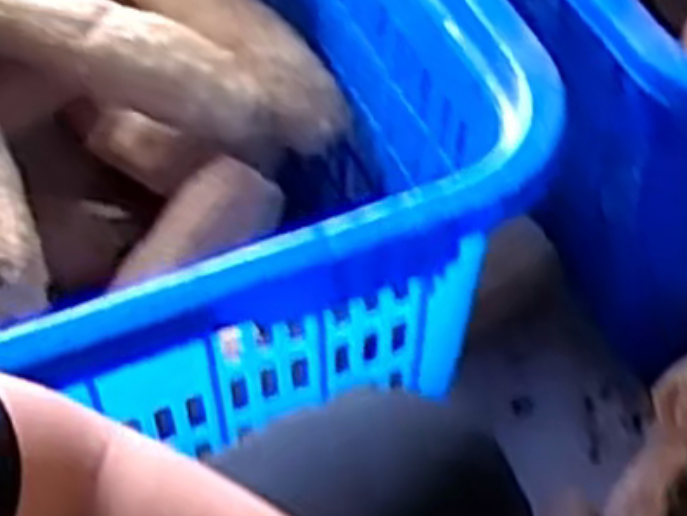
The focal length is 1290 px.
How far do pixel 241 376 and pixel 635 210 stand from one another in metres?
0.32

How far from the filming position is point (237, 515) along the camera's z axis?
0.43 meters

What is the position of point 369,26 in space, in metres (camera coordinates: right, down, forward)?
(0.018, -0.161, 0.897)

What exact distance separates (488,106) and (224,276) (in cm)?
22.5

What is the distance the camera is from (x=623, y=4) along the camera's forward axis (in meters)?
0.74

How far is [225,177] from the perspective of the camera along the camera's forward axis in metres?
0.94

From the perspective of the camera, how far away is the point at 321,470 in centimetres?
54.9

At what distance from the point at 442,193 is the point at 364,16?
0.28m

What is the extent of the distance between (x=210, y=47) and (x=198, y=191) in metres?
0.11

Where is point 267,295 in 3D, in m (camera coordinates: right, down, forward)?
(-0.038, 0.018, 0.650)

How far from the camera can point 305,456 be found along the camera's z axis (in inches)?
21.63

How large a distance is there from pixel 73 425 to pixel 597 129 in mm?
498

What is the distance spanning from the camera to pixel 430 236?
2.157 ft

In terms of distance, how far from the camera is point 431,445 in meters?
0.55

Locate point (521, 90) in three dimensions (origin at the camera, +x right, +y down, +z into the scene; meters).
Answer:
(0.098, -0.092, 0.705)

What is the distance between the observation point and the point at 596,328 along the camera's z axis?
3.553 ft

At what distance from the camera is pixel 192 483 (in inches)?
16.90
